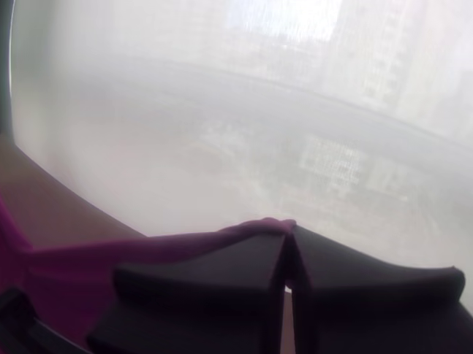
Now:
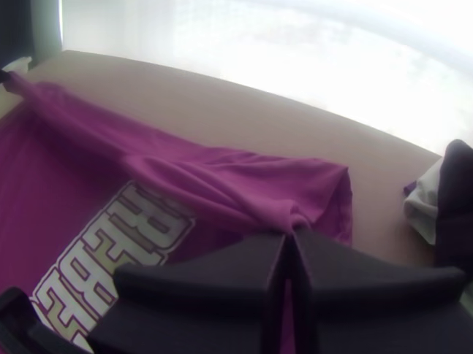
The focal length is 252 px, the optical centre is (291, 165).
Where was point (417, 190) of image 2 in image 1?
out of view
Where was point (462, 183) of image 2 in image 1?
out of view
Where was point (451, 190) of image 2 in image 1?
out of view
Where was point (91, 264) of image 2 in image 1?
out of view
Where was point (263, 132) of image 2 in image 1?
hidden
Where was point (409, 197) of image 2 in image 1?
out of view
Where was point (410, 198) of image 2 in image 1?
out of view
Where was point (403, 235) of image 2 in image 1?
out of view
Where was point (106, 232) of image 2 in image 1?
out of view
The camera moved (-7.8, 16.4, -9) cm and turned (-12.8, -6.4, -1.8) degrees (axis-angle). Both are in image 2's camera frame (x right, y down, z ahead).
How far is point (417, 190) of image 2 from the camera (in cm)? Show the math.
In image 1: out of view, so can't triangulate
Estimated depth ≈ 25.0 cm
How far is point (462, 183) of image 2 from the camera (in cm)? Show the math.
In image 1: out of view, so can't triangulate
Estimated depth ≈ 19.5 cm
